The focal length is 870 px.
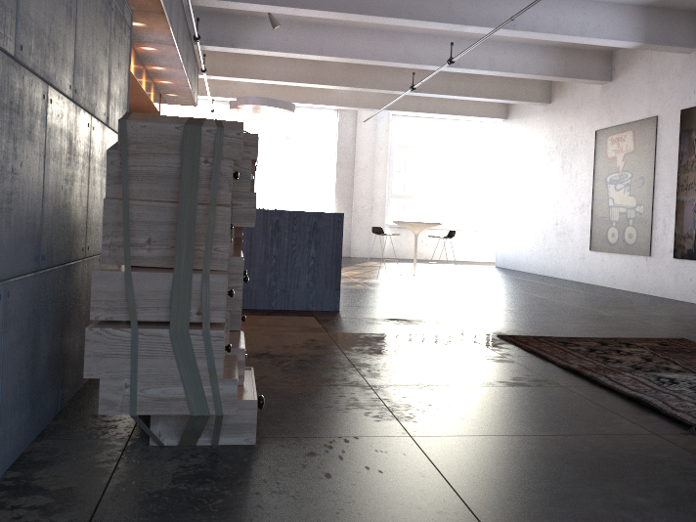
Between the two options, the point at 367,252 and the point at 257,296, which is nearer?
the point at 257,296

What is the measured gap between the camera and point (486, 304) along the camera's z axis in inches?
391

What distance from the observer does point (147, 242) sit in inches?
132

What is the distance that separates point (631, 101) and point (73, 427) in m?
11.8

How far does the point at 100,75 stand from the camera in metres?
4.50

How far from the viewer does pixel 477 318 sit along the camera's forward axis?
8364 millimetres

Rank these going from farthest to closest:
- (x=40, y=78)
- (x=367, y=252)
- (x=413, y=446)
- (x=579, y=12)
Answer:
(x=367, y=252), (x=579, y=12), (x=413, y=446), (x=40, y=78)

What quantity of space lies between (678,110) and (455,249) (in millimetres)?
11282

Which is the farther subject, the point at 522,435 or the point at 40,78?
the point at 522,435

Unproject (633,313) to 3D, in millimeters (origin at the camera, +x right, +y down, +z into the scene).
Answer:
(3218, 593, 9524)

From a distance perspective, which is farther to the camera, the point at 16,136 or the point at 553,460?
the point at 553,460

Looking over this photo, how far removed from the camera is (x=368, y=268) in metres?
17.0

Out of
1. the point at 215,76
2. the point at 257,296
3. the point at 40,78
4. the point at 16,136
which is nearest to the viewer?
the point at 16,136

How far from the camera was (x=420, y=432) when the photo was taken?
3.65 m

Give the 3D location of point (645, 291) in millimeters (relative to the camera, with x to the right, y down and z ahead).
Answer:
(4502, 471, 12777)

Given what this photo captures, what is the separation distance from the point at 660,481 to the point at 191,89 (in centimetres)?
1090

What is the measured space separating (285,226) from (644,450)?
5420 millimetres

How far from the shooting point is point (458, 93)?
16.8 metres

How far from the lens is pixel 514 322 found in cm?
813

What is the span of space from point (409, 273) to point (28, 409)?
12.8 meters

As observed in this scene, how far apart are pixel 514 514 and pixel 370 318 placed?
5.40 metres

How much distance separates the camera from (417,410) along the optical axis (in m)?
4.09

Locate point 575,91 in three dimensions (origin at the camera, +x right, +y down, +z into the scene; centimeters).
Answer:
(425, -318, 1582)
